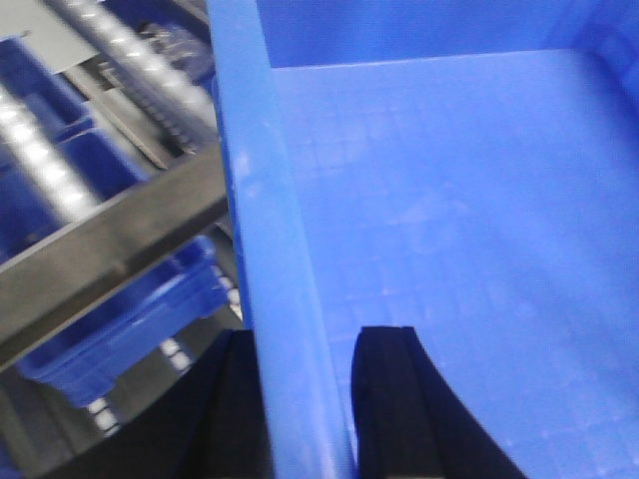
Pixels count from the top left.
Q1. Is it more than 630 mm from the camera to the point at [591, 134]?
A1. No

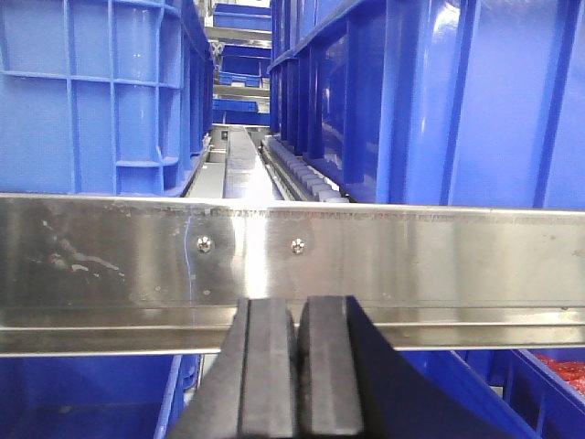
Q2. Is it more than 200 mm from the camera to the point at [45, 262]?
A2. Yes

